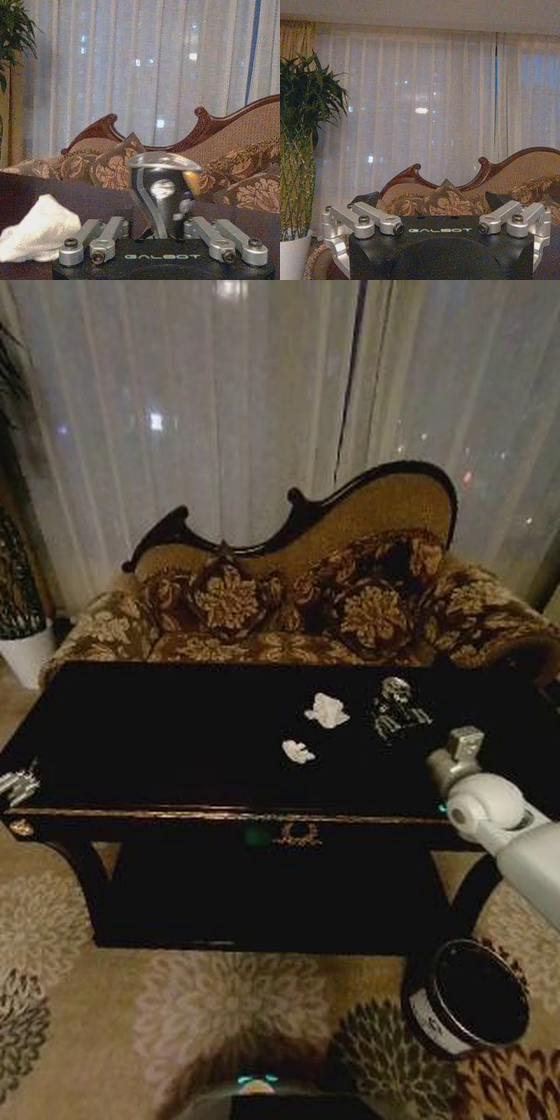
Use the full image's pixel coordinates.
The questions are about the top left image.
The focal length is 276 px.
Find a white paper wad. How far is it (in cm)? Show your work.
Position in the image: (36, 229)
Opposite edges: (16, 262), (60, 204)
Span in the image = sqrt((60 - 16)^2 + (262 - 204)^2) = 73 px
Actual span: about 6.9 cm
Depth = focal length * actual span / span in the image = 276 * 6.9 / 73 = 26.1 cm
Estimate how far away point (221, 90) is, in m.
2.152
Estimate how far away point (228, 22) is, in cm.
207.6
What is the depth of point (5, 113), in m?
2.481
